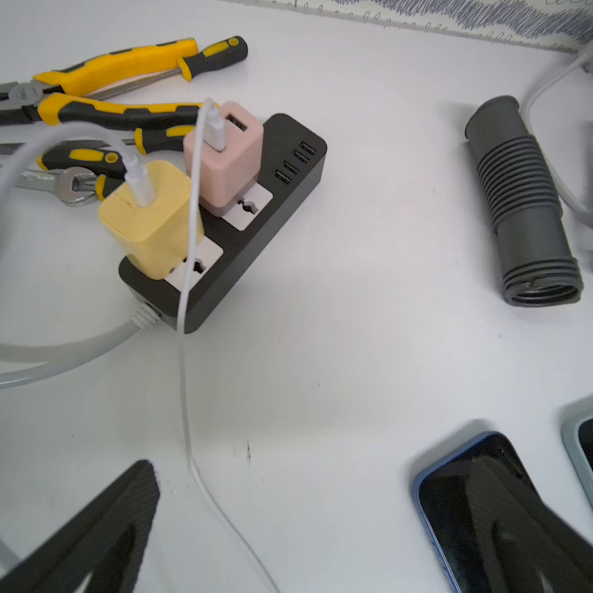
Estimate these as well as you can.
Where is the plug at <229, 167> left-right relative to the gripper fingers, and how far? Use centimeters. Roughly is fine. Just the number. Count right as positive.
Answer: -4
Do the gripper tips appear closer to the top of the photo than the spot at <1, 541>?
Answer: yes
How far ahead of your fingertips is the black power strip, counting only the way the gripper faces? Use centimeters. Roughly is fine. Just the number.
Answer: 18
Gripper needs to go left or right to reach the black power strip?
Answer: left
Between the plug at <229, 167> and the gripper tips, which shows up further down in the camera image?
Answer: the gripper tips
